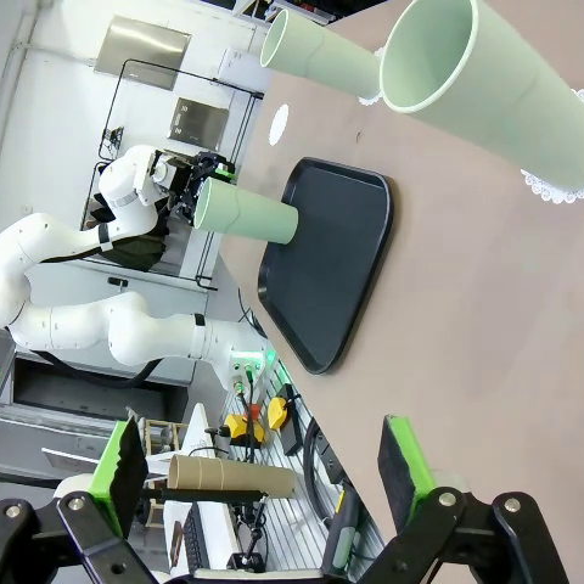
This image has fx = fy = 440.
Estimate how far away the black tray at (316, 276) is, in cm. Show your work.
True size ≈ 26.5 cm
Edge pixels: (294, 349), (351, 168)
Size in the image = sqrt((351 - 294)^2 + (349 - 168)^2) = 190 px
Distance from the camera = focal length * true size / size in the image = 440 * 26.5 / 190 = 61.4 cm
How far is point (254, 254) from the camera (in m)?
0.898
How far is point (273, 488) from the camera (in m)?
0.836
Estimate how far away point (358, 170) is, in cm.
53.2
